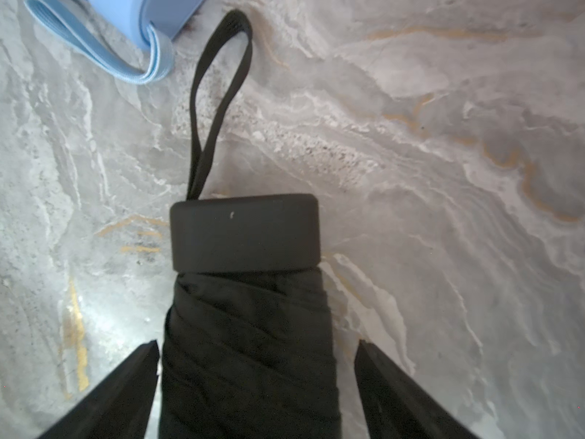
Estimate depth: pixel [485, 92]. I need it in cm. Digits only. 11.3
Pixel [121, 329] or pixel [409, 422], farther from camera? pixel [121, 329]
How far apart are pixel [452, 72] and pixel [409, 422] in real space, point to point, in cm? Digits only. 12.0
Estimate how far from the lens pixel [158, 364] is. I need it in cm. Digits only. 8.9
